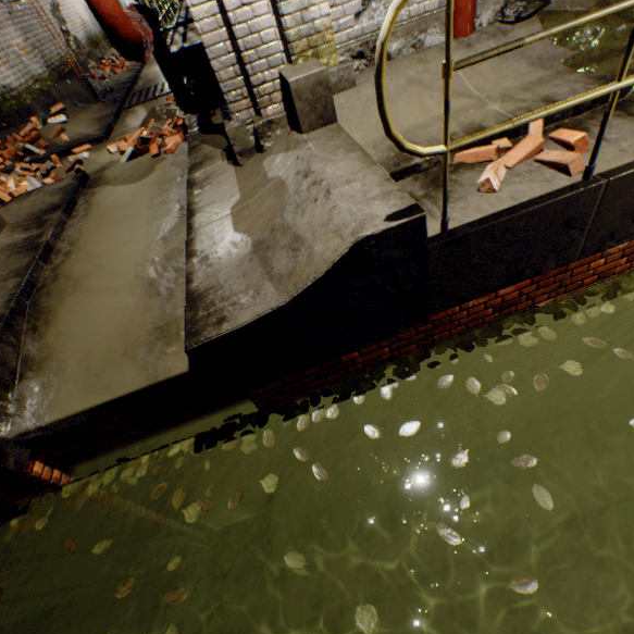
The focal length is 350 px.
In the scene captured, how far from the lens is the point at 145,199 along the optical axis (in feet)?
14.1

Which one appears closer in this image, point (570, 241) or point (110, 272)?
point (570, 241)

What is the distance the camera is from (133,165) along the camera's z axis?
524 cm

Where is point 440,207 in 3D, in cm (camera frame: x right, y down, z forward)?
(88, -78, 243)

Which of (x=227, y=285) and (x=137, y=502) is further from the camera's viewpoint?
(x=137, y=502)

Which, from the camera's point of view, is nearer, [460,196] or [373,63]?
[460,196]

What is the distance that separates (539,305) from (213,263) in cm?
288

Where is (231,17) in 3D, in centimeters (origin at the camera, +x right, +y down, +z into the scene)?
(-71, -250, 286)

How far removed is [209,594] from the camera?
5.29 m

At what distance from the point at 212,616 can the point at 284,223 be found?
5.82 meters

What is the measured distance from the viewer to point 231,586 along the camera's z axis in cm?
529

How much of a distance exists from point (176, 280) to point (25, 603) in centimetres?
541

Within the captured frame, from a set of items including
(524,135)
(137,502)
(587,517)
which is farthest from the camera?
(587,517)

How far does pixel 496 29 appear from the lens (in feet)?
10.8

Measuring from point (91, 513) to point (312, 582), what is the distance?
3283mm

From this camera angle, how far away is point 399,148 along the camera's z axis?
1780mm

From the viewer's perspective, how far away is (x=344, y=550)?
5.25 metres

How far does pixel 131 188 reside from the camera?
4654 mm

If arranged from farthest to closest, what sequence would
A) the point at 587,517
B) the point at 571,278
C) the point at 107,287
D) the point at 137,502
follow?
the point at 587,517 > the point at 137,502 > the point at 107,287 > the point at 571,278

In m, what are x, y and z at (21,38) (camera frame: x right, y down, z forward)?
(-6.15, -5.80, 7.23)

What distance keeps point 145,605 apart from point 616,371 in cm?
759

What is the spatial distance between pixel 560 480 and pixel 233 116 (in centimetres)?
652

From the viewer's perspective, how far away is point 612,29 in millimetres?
3009
